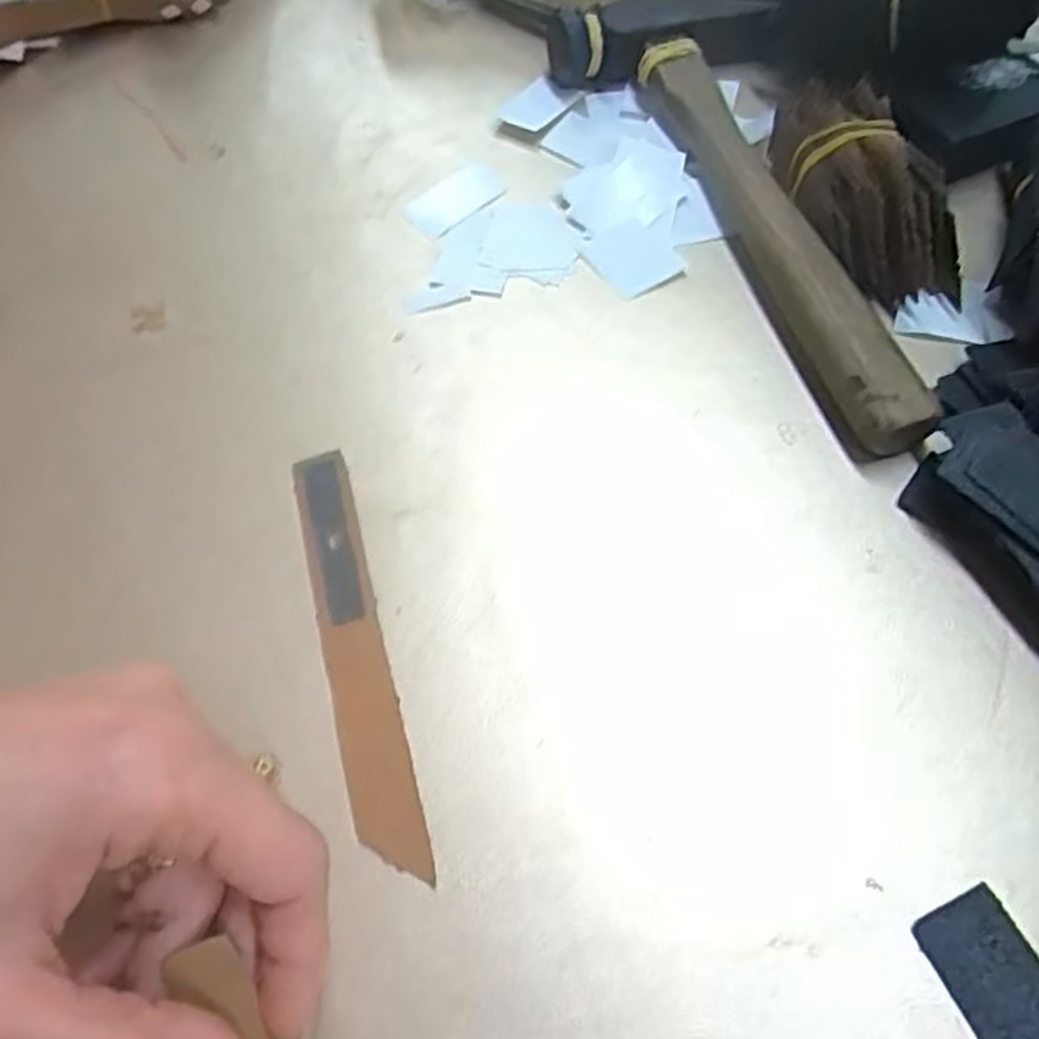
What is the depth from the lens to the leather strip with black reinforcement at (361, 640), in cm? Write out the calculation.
Edges: (309, 458), (400, 870)
True span across the line of sight ≈ 11.7 cm
Apparent span = √((400 - 309)² + (870 - 458)²) = 422 px
Focal length ≈ 850 px
Distance from the camera = focal length · true span / apparent span = 850 · 11.7 / 422 = 23.6 cm
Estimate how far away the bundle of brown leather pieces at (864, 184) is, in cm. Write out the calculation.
Edges: (793, 86), (957, 308)
True span across the line of sight ≈ 9.2 cm
Apparent span = √((957 - 793)² + (308 - 86)²) = 276 px
Distance from the camera = focal length · true span / apparent span = 850 · 9.2 / 276 = 28.3 cm
